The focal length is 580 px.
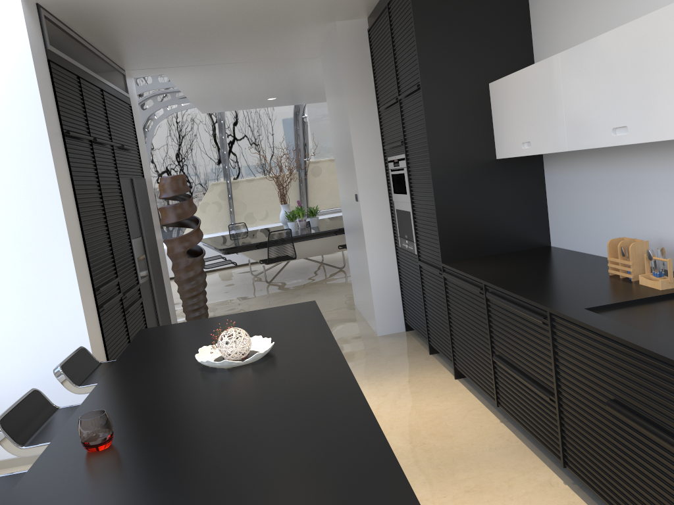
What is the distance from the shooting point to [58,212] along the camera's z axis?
363 cm

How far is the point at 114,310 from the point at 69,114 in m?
1.44

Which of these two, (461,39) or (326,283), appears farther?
(326,283)

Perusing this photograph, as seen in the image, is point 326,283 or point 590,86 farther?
point 326,283

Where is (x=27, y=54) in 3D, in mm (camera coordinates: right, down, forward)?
(-1854, -1190, 3502)

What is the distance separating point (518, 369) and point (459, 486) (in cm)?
68

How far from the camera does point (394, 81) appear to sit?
4.63 m

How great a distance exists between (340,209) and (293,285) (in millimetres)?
4279

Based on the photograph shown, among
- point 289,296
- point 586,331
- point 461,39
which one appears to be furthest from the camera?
point 289,296

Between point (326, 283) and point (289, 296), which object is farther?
point (326, 283)

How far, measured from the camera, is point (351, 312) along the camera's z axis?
6.67 m

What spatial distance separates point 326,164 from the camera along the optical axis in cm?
1239

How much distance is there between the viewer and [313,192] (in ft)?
41.1

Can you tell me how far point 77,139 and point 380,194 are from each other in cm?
259

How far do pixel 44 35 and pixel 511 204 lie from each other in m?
3.30

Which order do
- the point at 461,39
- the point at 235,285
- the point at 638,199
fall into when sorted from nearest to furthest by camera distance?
the point at 638,199 < the point at 461,39 < the point at 235,285

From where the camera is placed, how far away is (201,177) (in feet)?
37.9

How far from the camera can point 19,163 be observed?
11.7 feet

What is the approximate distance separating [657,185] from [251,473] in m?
2.55

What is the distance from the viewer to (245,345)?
244cm

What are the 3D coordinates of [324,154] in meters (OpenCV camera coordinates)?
(-0.26, -2.07, 12.38)

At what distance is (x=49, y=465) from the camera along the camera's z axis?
1.69 m

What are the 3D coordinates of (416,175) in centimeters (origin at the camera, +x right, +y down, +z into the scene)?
(60, -59, 443)
